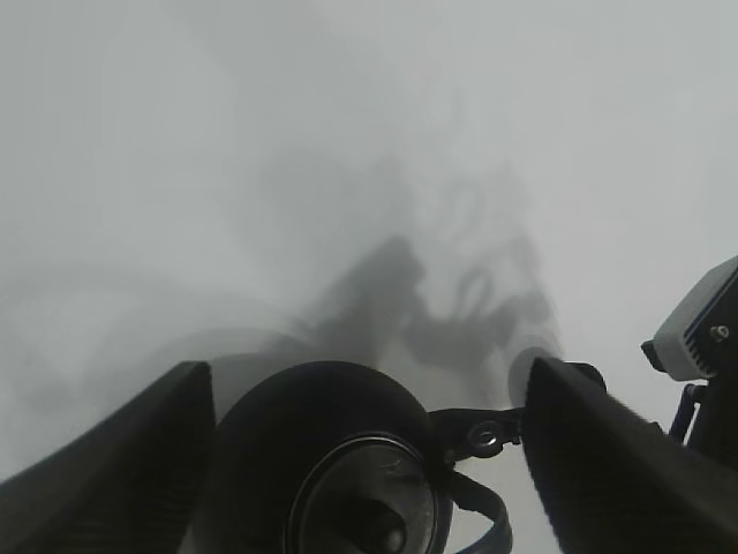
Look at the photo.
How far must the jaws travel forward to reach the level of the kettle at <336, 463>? About 4.1 in
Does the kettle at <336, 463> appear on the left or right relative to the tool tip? Left
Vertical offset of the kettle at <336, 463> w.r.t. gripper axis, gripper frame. Down 4.2 in
